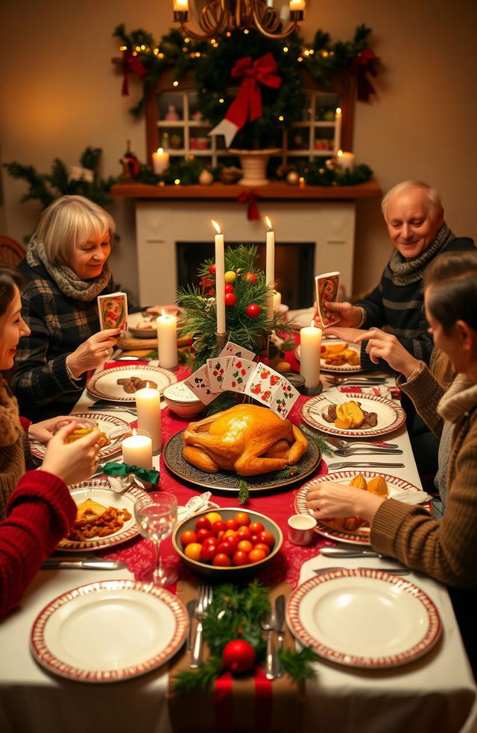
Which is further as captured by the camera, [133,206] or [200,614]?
[133,206]

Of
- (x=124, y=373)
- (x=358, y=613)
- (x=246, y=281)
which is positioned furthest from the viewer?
(x=124, y=373)

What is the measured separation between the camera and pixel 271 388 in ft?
6.07

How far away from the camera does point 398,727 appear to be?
111cm

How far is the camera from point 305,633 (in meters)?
1.17

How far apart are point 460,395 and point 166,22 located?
405 centimetres

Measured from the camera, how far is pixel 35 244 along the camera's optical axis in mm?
2594

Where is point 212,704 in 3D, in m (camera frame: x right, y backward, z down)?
(-0.04, -1.11, 0.53)

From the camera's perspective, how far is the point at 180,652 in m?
1.16

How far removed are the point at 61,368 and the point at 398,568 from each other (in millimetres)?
1323

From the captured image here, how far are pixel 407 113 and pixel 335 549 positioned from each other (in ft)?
13.1

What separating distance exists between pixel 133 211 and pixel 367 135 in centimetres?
171

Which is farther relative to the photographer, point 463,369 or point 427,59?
point 427,59

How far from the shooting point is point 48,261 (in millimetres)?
2561

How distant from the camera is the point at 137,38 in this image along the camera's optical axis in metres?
4.46

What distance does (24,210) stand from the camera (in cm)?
496

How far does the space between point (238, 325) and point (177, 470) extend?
0.49 m

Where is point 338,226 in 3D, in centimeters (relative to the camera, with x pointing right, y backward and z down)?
(67, -466, -93)

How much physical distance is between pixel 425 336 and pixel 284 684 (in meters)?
1.60

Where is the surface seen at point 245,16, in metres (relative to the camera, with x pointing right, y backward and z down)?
(0.03, -2.76, -1.38)

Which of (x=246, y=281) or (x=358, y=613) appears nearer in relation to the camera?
(x=358, y=613)

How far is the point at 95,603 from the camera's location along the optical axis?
1260mm

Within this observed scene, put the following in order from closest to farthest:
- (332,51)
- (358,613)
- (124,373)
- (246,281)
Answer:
(358,613) < (246,281) < (124,373) < (332,51)
